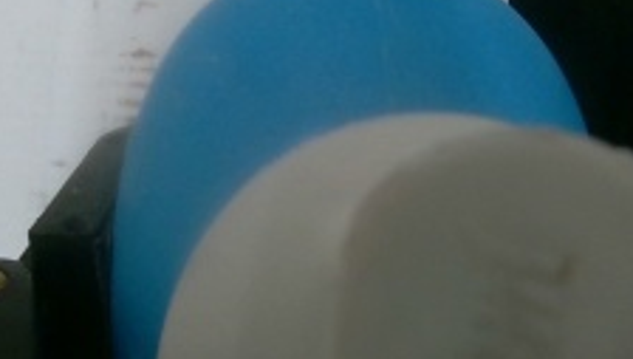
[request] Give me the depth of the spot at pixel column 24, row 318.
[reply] Around 7.2 cm.
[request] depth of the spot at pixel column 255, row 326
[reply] Around 6.3 cm.
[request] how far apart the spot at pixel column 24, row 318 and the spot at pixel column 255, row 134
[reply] Around 3.5 cm.
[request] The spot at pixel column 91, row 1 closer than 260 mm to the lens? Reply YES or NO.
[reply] NO.
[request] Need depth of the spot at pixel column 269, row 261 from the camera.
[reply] Around 6.3 cm.
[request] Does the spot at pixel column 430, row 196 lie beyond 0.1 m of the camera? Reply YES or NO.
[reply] NO.
